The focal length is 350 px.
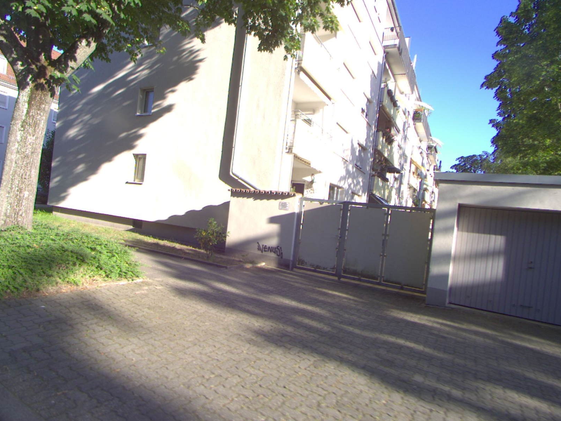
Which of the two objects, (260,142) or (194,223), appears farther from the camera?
(194,223)

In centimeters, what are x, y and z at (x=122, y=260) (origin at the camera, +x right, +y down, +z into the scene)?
(-264, 81, 564)

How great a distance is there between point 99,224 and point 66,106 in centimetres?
615

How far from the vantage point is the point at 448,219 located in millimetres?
6883

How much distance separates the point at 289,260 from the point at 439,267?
3.70 metres

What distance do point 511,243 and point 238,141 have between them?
826 cm

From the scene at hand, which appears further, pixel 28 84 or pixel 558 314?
pixel 558 314

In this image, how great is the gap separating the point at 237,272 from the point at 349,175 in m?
11.7

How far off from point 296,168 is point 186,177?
4795 millimetres

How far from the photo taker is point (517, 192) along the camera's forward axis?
640 centimetres

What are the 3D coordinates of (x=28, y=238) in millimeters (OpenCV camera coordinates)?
(-3873, 412, 5131)

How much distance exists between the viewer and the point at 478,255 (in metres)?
6.85

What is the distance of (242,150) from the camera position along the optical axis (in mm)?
11764

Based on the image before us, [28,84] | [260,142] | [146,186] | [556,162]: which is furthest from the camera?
[556,162]

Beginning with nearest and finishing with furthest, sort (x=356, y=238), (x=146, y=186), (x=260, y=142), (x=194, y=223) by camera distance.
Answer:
(x=356, y=238) → (x=260, y=142) → (x=194, y=223) → (x=146, y=186)

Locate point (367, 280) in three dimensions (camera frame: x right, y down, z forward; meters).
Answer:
(2.07, 1.61, 8.33)

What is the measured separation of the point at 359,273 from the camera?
27.7 ft

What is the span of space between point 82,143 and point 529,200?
16975 mm

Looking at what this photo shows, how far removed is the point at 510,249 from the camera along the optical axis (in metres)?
6.62

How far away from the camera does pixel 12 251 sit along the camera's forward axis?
4.40m

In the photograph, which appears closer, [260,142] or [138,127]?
[260,142]

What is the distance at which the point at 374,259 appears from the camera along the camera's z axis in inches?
328

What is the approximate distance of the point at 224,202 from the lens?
12.0 meters
